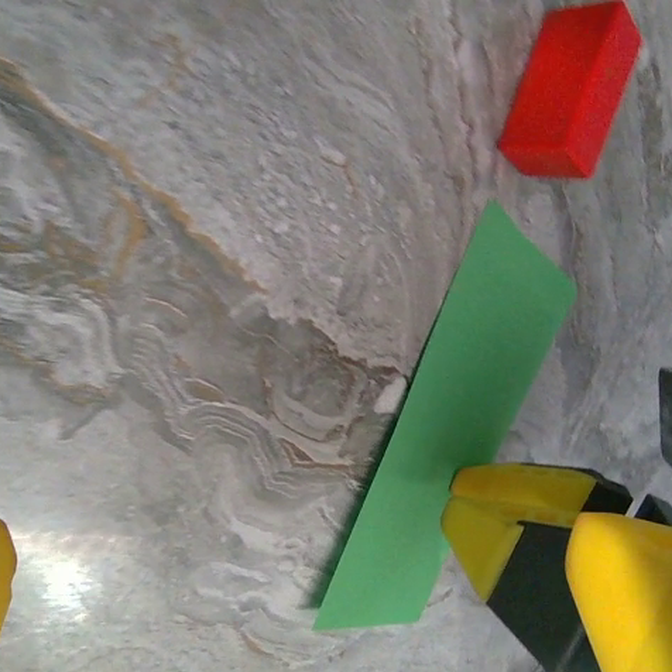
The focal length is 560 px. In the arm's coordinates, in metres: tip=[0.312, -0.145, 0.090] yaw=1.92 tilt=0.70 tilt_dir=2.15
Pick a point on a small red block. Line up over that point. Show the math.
Small red block: pixel (588, 45)
Going straight down, the gripper lands at: (106, 404)
Error right in the image ≈ 0.190 m
Error up in the image ≈ 0.106 m
Image right, in the arm's axes = (cos(yaw), sin(yaw)) = (cos(1.92), sin(1.92)) = (-0.342, 0.940)
Image up, in the arm's axes = (-sin(yaw), cos(yaw)) = (-0.940, -0.342)
Move = error right * image right + error up * image up = 0.190 * (-0.342, 0.940) + 0.106 * (-0.940, -0.342) = (-0.165, 0.142) m
Goal = tip + move = (0.312, -0.145) + (-0.165, 0.142) = (0.147, -0.003) m
Length of the move = sqrt((-0.165)^2 + 0.142^2) = 0.218 m
Already lined up (within 0.02 m)? 0.218 >= 0.02, so no
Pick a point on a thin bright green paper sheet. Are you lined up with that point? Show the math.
Thin bright green paper sheet: pixel (508, 300)
Going straight down, the gripper lands at: (106, 404)
Error right in the image ≈ 0.202 m
Error up in the image ≈ -0.001 m
Image right, in the arm's axes = (cos(yaw), sin(yaw)) = (cos(1.92), sin(1.92)) = (-0.342, 0.940)
Image up, in the arm's axes = (-sin(yaw), cos(yaw)) = (-0.940, -0.342)
Move = error right * image right + error up * image up = 0.202 * (-0.342, 0.940) + (-0.001) * (-0.940, -0.342) = (-0.068, 0.190) m
Goal = tip + move = (0.312, -0.145) + (-0.068, 0.190) = (0.244, 0.045) m
Length of the move = sqrt((-0.068)^2 + 0.190^2) = 0.202 m
Lined up (within 0.02 m)? 0.202 >= 0.02, so no
